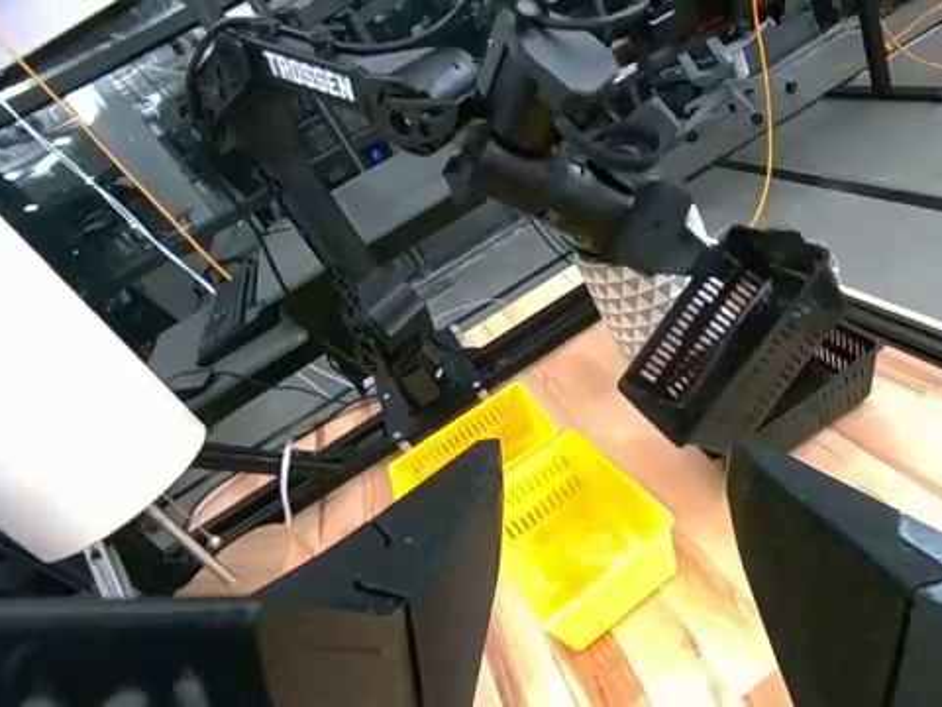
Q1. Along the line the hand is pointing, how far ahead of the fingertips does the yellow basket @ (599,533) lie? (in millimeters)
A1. 330mm

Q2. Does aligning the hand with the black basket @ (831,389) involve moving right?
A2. yes

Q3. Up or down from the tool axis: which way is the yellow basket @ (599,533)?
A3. down

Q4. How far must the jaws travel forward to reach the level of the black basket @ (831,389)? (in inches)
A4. 13.3in

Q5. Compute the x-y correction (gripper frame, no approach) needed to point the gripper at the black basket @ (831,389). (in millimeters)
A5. right 191mm, then down 134mm

